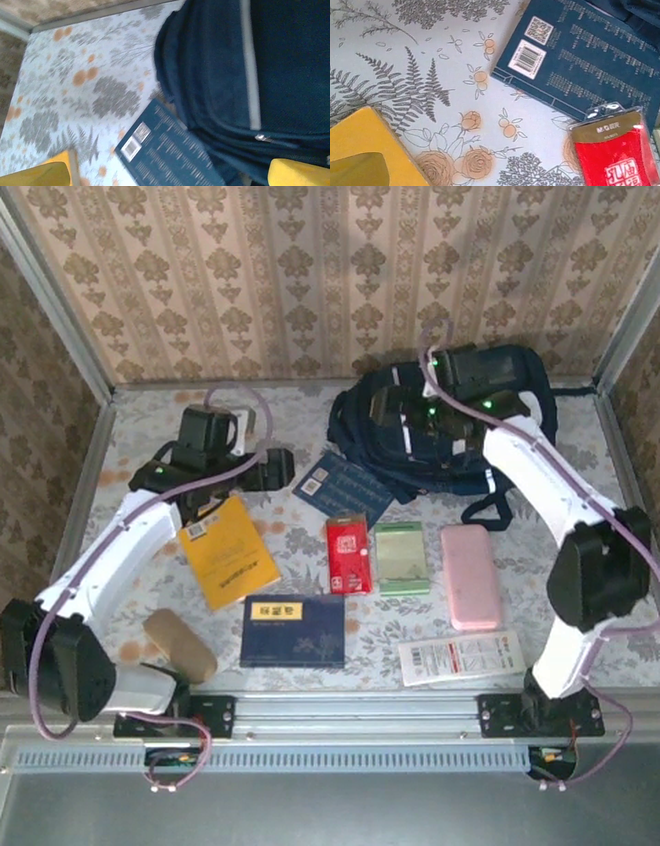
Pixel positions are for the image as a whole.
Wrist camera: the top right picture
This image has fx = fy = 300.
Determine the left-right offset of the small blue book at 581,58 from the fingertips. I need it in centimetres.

Right: 5.3 cm.

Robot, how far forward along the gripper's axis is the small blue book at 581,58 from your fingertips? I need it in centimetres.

22.2 cm.

